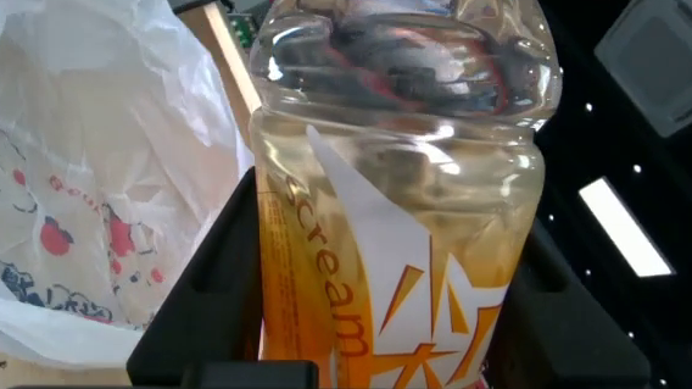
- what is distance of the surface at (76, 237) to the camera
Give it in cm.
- Close to 32.9 centimeters.
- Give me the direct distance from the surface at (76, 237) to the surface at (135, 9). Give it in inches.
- Around 8.0 inches.
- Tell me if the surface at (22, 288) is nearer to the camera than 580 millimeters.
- yes
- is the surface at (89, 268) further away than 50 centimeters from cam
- no
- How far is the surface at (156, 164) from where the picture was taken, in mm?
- Approximately 470 millimeters.
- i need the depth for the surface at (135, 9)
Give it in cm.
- Close to 34.0 centimeters.
